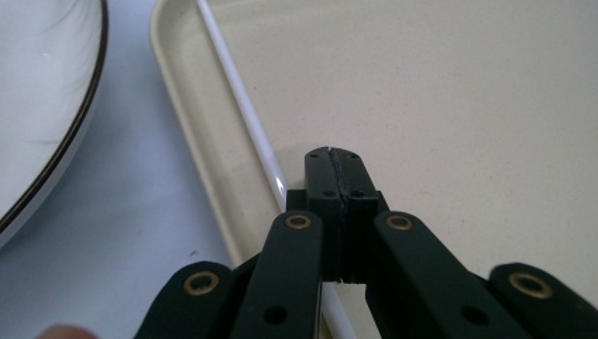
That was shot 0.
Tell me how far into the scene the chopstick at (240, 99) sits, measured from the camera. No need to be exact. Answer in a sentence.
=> The chopstick at (240, 99) appears at a camera distance of 12 cm.
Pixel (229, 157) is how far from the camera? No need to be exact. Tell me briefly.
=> The z-distance from the camera to pixel (229, 157) is 11 cm.
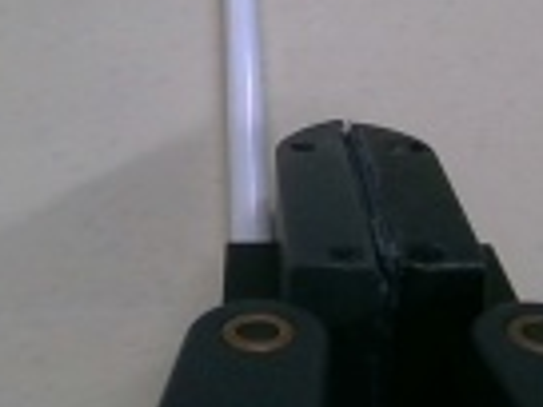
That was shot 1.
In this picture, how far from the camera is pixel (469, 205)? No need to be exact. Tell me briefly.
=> Looking through the camera, pixel (469, 205) is about 12 cm away.
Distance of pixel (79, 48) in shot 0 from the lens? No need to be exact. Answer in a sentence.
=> The camera sees pixel (79, 48) in shot 0 at a depth of 10 cm.
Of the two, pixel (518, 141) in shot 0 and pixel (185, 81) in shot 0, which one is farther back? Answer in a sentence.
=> For pixel (518, 141) in shot 0 versus pixel (185, 81) in shot 0, the deeper object is pixel (518, 141) in shot 0.
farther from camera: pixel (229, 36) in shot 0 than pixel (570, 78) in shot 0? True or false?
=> false
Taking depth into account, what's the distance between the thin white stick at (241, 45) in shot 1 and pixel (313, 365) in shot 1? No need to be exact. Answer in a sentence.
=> The straight-line distance between the thin white stick at (241, 45) in shot 1 and pixel (313, 365) in shot 1 is 6 cm.
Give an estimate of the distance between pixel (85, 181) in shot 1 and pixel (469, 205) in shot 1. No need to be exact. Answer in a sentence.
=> The distance separating pixel (85, 181) in shot 1 and pixel (469, 205) in shot 1 is roughly 5 cm.
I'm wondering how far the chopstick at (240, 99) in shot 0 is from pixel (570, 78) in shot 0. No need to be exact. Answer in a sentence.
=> The distance from pixel (570, 78) in shot 0 to the chopstick at (240, 99) in shot 0 is 17 cm.
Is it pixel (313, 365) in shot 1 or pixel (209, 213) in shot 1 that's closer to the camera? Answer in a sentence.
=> Between pixel (313, 365) in shot 1 and pixel (209, 213) in shot 1, the one that comes first in depth is pixel (313, 365) in shot 1.
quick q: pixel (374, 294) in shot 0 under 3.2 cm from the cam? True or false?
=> false
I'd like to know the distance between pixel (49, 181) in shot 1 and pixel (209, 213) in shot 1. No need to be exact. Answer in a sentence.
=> The estimated distance from pixel (209, 213) in shot 1 to pixel (49, 181) in shot 1 is 2 cm.
